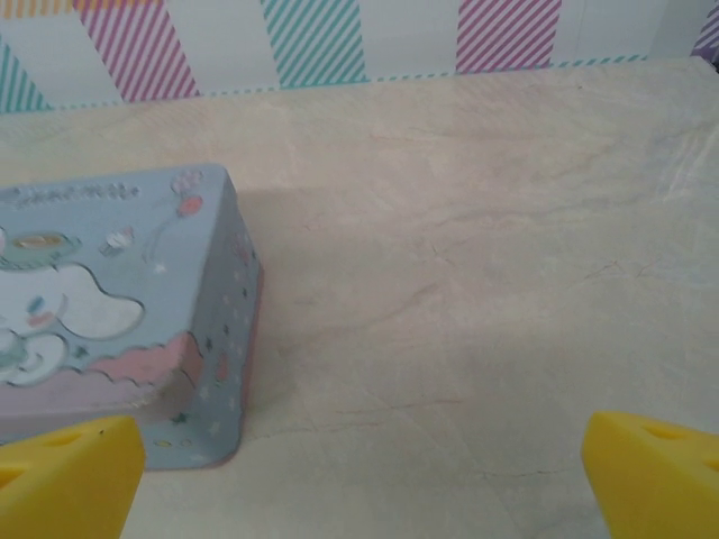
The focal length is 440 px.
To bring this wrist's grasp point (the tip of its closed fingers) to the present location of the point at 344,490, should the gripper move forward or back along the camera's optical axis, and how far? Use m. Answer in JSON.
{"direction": "forward", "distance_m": 0.094}

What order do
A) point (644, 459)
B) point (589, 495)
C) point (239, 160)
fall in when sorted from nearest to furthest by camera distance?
point (644, 459) < point (589, 495) < point (239, 160)

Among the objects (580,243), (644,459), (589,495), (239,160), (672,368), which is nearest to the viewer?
(644,459)

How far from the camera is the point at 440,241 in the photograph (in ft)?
0.898

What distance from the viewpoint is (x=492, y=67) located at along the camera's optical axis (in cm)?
42.4

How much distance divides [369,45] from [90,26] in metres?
0.263

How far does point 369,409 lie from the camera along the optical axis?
0.209 meters

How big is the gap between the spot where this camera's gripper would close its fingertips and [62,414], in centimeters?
11.1

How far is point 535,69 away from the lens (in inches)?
16.60

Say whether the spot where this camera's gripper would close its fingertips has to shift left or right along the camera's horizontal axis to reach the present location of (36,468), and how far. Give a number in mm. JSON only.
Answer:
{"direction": "left", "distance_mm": 52}

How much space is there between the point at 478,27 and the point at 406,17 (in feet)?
0.217

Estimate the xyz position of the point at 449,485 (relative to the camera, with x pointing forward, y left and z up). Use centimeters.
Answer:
(18.3, -4.0, -9.0)

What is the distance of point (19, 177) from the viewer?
1.237 ft

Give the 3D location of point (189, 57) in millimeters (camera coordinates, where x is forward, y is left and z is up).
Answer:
(430, 162, 210)

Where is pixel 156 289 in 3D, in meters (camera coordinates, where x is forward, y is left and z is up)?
(0.172, 0.077, -0.007)

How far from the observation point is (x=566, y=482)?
0.179m

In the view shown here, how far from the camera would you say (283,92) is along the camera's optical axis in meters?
0.421

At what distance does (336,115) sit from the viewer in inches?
15.15

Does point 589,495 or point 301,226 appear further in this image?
point 301,226

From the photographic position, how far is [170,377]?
0.148 metres

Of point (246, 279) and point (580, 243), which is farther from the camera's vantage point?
point (580, 243)

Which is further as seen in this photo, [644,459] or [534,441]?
[534,441]

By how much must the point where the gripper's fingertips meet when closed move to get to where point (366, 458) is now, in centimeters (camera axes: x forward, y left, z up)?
(10.2, -0.4, -4.8)

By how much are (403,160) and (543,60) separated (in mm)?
202

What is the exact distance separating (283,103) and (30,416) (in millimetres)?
334

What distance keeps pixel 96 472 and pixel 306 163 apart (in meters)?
0.290

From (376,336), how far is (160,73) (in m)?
0.377
